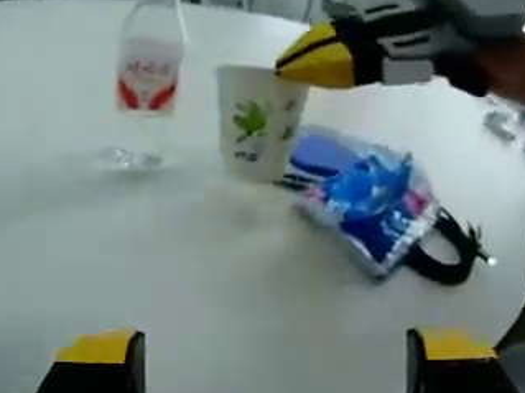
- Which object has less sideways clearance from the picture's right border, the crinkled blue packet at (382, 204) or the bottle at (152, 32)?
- the crinkled blue packet
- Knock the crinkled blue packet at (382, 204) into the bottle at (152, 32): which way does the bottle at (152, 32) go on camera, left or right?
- left
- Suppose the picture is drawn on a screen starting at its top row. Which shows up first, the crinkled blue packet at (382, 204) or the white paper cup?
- the white paper cup
